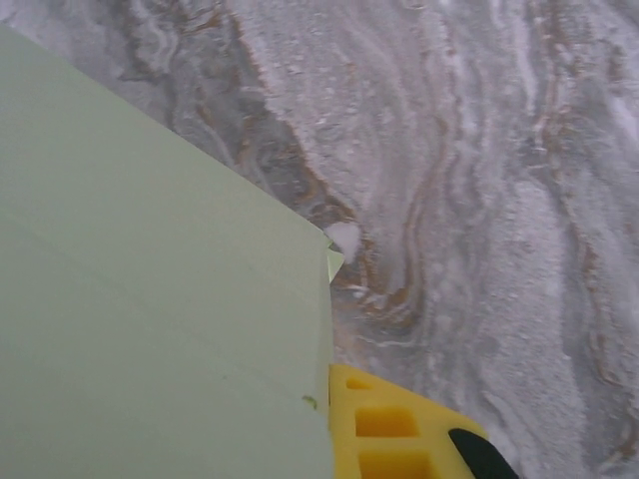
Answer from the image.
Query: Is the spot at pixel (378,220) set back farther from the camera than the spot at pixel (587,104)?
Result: Nope
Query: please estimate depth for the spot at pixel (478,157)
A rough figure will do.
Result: The camera is separated from the spot at pixel (478,157) by 23 cm.
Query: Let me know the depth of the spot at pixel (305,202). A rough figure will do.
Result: The distance from the camera to the spot at pixel (305,202) is 20 cm.
